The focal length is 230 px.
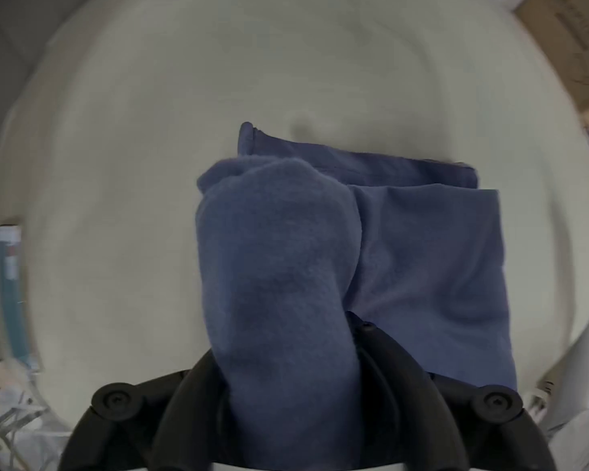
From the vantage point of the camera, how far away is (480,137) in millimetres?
170

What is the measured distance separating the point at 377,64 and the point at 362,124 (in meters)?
0.081

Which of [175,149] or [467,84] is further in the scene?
[467,84]

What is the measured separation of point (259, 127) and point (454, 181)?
0.163m

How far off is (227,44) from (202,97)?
6.8cm

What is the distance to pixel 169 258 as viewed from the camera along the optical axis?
5.56 inches

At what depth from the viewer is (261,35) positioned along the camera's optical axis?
16.1 centimetres

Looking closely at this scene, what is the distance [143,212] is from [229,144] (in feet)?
0.261

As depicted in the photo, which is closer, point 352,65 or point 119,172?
point 119,172

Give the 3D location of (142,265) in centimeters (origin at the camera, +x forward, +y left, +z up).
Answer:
(13.9, 10.8, -2.3)

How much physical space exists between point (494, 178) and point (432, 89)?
0.367 ft

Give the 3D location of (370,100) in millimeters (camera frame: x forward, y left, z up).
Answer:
(162, -63, 112)

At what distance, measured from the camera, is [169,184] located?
0.145m

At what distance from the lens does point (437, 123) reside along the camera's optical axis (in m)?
0.166

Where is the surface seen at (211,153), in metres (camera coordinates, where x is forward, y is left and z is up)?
(0.149, 0.059, 0.057)

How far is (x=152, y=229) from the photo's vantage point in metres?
0.142

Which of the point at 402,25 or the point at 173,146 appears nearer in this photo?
the point at 173,146

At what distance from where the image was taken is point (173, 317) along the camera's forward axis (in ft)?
0.454

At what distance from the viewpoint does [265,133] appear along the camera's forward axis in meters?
0.152

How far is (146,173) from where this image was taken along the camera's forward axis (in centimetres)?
14.5

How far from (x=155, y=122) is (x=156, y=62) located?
3.07 inches
